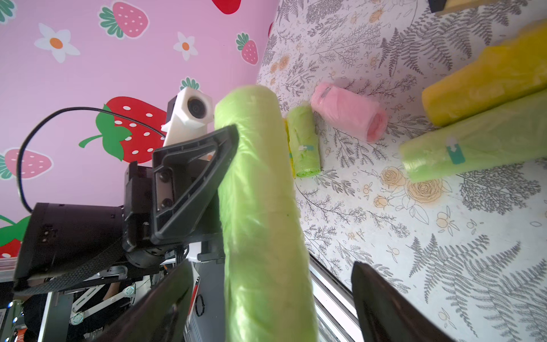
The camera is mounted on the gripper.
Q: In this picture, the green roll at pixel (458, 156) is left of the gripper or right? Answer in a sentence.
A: To bring the tool in line with the green roll at pixel (458, 156), nudge it right.
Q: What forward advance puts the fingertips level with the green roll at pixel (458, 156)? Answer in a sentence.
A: In the pointing direction, the distance still to close between the jaws and the green roll at pixel (458, 156) is 5.0 in.
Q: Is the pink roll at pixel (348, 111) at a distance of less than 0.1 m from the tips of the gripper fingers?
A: Nope
